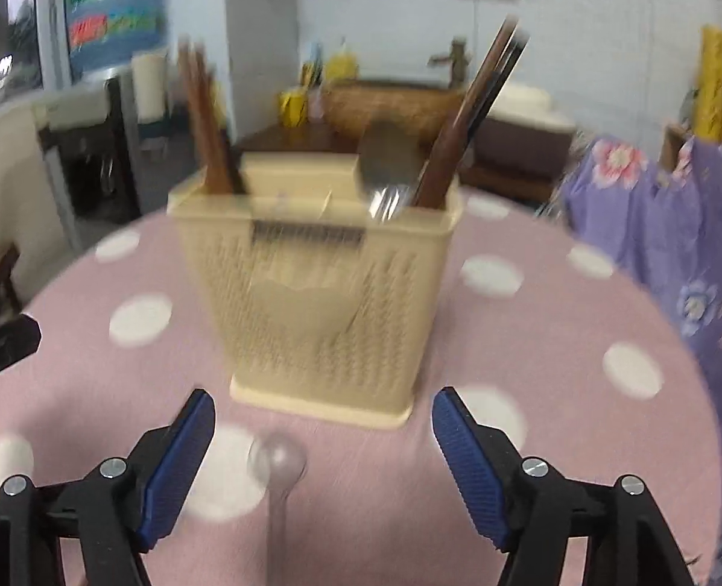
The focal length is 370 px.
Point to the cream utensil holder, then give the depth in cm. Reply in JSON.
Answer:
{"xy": [323, 293], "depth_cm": 18.3}

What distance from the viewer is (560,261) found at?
434 mm

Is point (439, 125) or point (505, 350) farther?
point (439, 125)

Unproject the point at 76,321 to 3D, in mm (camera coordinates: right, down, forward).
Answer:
(-304, 30, 313)

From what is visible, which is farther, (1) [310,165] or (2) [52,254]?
(2) [52,254]

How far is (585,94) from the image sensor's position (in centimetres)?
88.7

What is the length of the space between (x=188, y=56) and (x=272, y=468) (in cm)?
26.1

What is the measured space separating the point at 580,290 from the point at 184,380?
42.5 centimetres

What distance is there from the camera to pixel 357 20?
96.6 centimetres

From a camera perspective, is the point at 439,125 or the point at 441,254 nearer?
the point at 441,254

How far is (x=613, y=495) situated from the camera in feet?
0.22

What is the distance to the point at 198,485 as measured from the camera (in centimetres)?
19.8

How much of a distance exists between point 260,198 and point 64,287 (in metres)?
0.34

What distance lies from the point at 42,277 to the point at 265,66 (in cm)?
94.0

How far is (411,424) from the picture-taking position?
249 millimetres

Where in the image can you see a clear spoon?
(276, 516)

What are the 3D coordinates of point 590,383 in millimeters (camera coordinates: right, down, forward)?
(205, 77, 275)

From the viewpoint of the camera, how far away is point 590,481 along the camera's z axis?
202 mm

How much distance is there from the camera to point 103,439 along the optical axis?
0.21 meters
